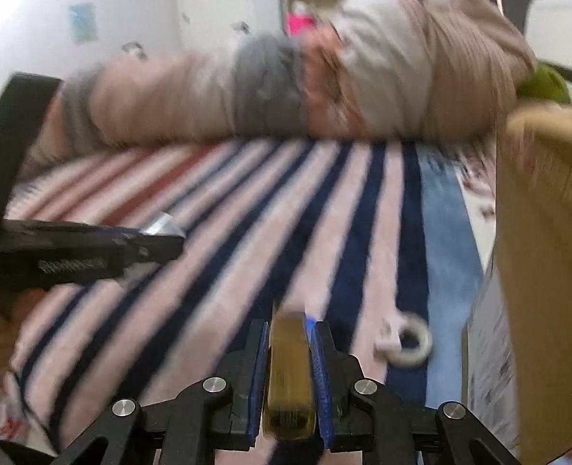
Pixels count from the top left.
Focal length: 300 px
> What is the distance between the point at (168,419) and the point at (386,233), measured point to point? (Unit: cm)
31.5 centimetres.
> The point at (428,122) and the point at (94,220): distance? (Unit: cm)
64.7 centimetres.
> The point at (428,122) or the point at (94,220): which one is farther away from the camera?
The point at (428,122).
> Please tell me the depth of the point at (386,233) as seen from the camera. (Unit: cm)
33.6 centimetres.
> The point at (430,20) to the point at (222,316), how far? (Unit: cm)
59.4 centimetres.
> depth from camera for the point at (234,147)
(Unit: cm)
61.7 centimetres.
